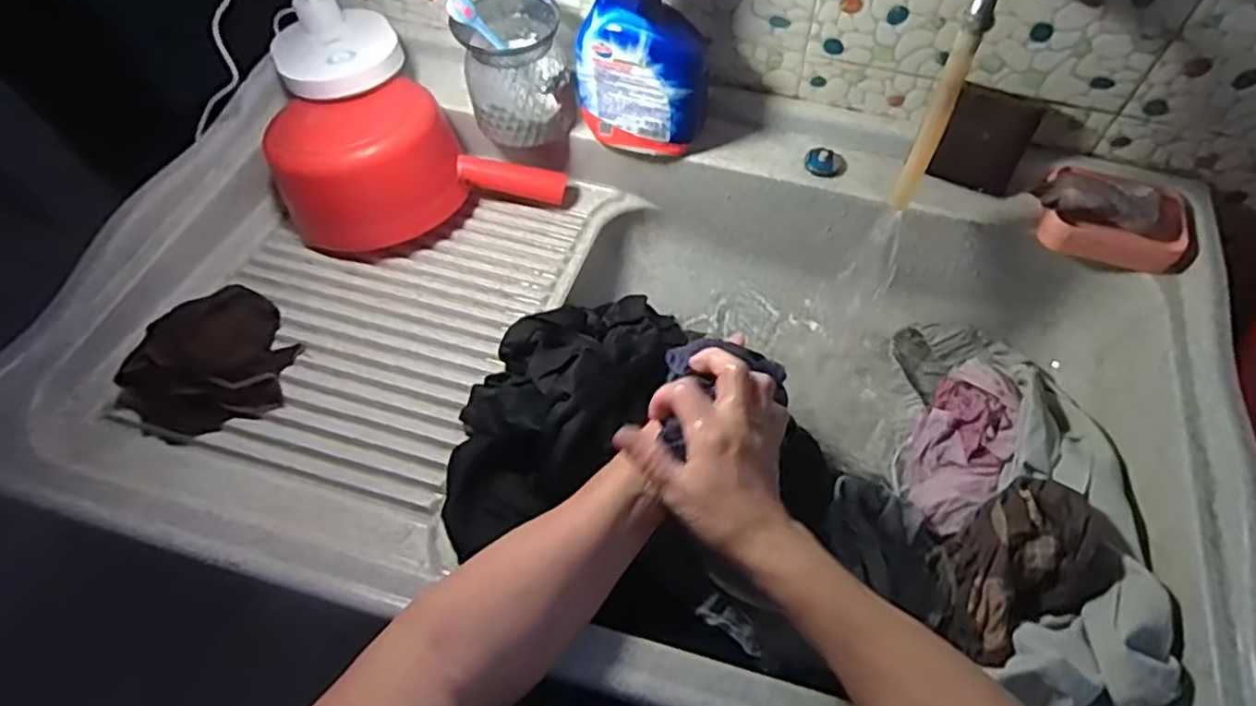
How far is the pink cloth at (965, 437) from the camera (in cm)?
68.3
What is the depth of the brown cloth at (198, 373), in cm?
58.1
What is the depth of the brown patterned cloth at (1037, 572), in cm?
55.6
